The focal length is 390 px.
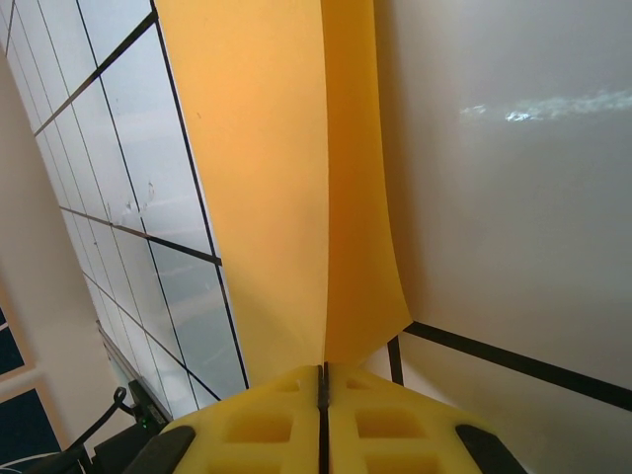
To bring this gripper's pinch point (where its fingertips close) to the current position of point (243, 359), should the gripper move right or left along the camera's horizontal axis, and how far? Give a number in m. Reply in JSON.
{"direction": "left", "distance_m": 0.037}

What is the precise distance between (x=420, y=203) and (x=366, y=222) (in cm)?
1.2

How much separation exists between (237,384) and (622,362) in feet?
0.587

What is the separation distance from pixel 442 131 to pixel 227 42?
0.062m

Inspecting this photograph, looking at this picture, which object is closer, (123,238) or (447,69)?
(447,69)

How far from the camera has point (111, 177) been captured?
275 mm

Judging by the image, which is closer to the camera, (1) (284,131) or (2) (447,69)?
(2) (447,69)

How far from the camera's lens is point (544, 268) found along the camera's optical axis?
0.066 m

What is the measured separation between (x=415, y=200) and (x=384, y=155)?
0.040ft

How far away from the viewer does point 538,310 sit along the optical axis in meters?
0.069

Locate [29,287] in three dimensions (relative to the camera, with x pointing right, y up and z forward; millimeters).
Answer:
(-433, -70, 584)

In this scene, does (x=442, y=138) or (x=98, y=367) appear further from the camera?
(x=98, y=367)

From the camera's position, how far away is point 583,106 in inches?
2.16

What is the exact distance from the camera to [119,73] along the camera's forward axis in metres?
0.196

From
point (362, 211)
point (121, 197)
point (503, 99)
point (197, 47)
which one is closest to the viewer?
point (503, 99)

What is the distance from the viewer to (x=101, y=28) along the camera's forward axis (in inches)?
7.77

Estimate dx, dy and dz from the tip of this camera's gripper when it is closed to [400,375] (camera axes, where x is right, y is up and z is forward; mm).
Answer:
(20, -1, 10)

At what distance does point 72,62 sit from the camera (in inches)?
10.24

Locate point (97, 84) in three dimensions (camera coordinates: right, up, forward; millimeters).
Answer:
(-131, 94, 233)

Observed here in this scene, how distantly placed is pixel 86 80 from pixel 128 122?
0.236ft

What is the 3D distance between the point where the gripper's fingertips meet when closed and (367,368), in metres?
0.024

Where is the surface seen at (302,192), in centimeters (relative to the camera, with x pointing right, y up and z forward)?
(-0.3, 1.2, 9.7)

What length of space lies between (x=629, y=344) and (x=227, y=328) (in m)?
0.162

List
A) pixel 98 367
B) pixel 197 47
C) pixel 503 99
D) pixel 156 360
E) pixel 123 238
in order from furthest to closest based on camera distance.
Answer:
pixel 98 367 > pixel 156 360 > pixel 123 238 > pixel 197 47 > pixel 503 99

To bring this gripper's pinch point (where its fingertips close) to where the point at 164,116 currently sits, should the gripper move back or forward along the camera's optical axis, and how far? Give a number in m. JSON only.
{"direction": "forward", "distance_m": 0.076}

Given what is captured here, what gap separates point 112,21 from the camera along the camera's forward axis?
182 mm

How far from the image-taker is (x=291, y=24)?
7.9 cm
